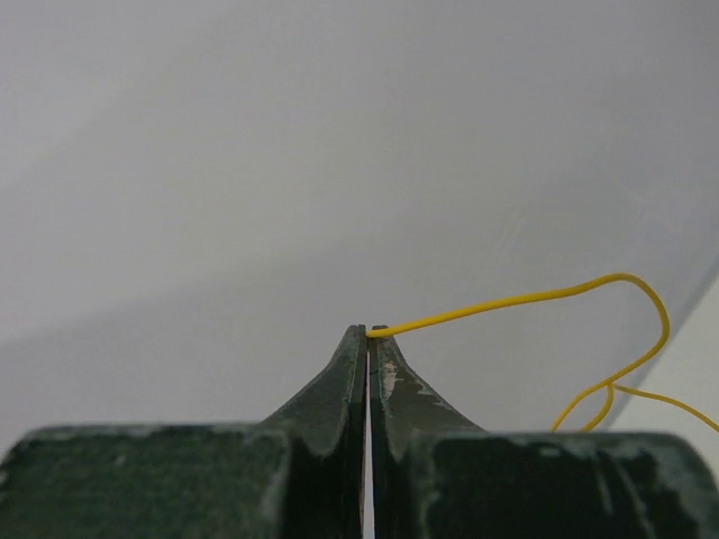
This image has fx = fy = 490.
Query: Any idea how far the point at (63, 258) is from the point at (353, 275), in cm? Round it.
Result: 28 cm
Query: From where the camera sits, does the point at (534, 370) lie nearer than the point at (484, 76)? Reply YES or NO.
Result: NO.
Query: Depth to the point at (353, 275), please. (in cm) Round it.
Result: Roughly 51 cm.
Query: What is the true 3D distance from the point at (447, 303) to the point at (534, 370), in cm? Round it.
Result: approx 15 cm
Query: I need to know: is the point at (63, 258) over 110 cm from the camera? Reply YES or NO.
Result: NO.
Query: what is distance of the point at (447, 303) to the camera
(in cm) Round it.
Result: That's 53 cm.
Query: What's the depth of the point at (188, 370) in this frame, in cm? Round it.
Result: Its depth is about 53 cm.
